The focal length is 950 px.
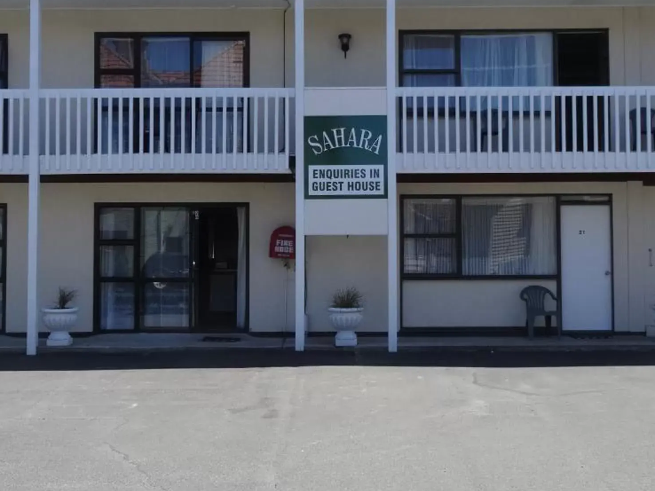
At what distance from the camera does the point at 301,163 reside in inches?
515

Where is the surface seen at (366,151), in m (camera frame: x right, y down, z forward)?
(0.54, -1.29, 13.03)

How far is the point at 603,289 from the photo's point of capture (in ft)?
48.6

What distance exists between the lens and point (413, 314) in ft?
48.6

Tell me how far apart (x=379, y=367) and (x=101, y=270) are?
5226mm

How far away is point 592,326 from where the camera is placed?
14810 mm

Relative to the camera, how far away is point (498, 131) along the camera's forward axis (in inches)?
556

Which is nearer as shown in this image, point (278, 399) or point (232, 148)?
point (278, 399)

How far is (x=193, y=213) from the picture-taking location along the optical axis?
49.2 feet

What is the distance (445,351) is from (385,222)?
6.55ft

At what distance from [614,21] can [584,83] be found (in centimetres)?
106

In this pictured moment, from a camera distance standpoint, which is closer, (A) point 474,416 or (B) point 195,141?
(A) point 474,416

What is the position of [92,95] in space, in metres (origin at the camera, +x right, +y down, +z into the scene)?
(-3.30, -2.11, 13.32)

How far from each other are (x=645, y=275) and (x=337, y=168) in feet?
17.5

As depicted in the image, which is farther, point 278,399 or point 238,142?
point 238,142

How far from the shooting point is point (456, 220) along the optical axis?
1486 centimetres

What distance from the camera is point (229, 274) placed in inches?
593

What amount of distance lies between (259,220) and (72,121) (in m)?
3.23

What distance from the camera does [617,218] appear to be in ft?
48.6

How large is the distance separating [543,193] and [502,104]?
1763 millimetres

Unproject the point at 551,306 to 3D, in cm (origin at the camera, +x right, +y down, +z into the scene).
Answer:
(347, 94, 1471)
